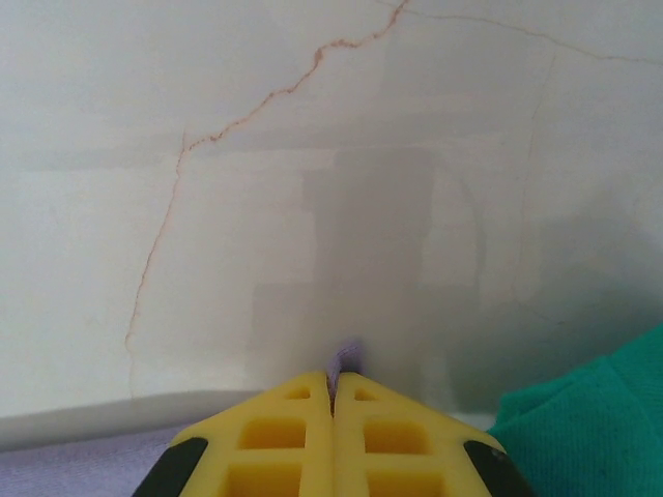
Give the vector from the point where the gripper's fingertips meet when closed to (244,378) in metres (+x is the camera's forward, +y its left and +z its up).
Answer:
(0.003, 0.021, 0.003)

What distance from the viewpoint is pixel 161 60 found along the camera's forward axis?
8.8cm

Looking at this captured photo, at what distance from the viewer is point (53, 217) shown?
9.5 cm

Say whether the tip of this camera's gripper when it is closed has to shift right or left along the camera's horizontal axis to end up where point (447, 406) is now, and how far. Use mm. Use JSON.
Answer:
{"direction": "right", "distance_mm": 26}

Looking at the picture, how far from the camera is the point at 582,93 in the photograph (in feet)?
0.273

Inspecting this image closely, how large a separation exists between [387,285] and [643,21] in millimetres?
74

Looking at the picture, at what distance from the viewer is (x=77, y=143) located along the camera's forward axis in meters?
0.092

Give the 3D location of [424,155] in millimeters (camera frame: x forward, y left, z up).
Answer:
(87, -20, 20)

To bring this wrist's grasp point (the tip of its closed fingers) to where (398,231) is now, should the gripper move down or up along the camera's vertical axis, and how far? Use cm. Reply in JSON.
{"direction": "up", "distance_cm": 3.7}

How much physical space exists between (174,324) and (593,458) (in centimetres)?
8.7

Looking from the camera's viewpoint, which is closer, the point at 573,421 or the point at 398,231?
the point at 573,421

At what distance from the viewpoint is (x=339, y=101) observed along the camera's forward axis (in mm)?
87

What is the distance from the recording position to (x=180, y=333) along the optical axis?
0.316 ft

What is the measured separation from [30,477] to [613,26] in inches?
6.61

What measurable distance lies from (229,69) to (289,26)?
0.62 inches

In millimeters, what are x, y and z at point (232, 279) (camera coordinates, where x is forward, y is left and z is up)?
(94, 22, -7)

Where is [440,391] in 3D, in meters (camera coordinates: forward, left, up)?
(0.094, -0.026, -0.033)

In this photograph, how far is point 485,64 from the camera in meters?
0.084

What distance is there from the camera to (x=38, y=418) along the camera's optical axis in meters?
0.102

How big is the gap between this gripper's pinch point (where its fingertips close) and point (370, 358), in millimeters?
11

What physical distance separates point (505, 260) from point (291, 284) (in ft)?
0.156

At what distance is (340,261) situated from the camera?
9.1cm

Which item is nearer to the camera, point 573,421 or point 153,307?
point 573,421

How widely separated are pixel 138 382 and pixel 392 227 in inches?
2.82
